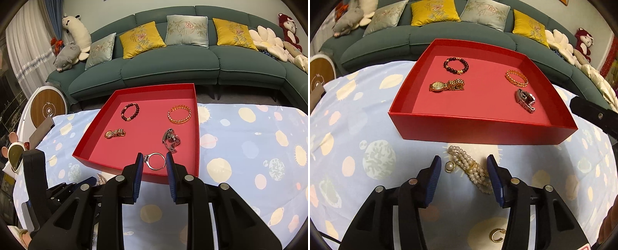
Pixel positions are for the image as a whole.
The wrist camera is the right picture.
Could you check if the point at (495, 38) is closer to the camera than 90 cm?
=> Yes
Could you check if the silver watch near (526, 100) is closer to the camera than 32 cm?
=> Yes
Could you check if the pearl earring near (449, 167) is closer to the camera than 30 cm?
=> Yes
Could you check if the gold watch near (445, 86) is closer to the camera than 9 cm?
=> No
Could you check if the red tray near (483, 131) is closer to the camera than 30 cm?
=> Yes
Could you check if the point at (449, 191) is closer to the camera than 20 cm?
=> Yes
